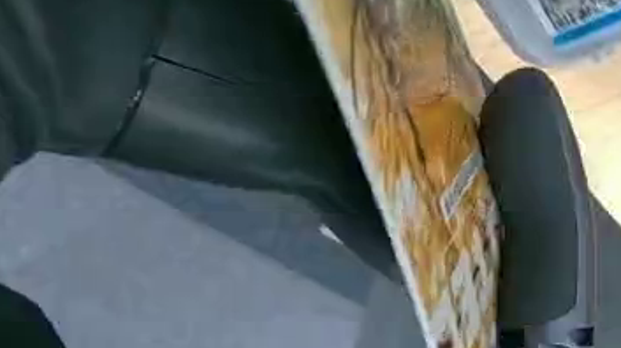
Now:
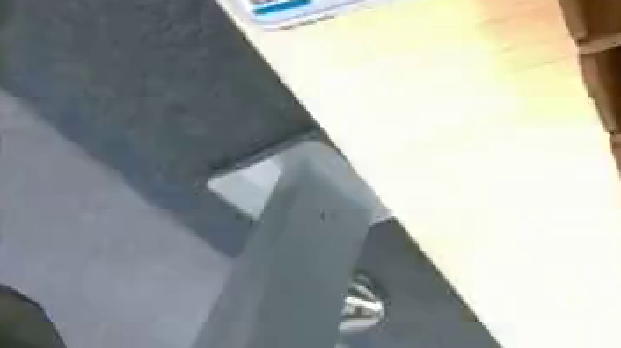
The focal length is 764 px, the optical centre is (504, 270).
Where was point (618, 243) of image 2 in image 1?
out of view
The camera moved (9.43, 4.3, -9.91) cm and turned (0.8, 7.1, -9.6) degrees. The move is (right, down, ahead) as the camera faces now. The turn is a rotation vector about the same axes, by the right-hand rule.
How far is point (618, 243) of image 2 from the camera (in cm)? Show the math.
Match in image 1: out of view, so can't triangulate
Depth ≈ 42.3 cm
